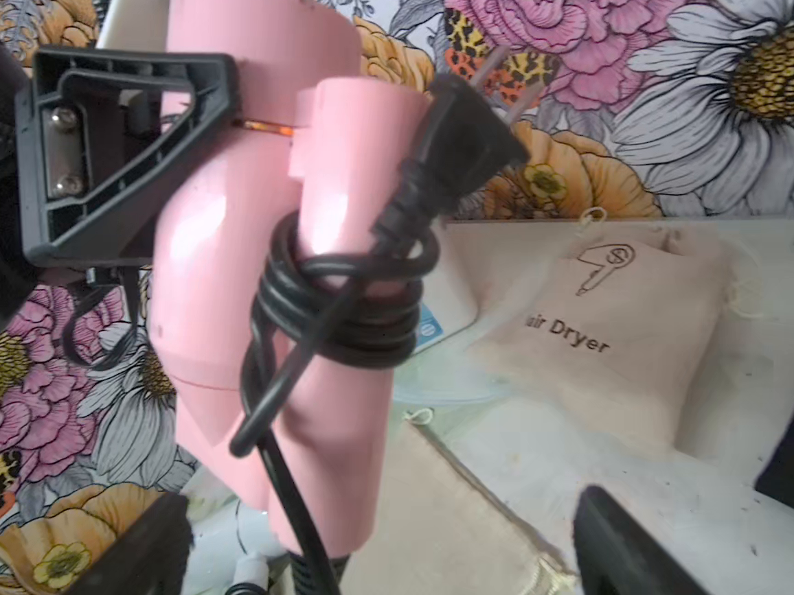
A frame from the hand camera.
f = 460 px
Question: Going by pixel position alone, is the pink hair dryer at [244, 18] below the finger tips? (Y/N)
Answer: N

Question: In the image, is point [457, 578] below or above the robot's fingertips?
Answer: below

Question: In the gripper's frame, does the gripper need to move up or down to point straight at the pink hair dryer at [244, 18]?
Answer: up

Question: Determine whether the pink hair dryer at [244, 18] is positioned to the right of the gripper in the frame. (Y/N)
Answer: N

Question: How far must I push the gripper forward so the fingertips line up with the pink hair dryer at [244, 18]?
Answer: 9.7 cm

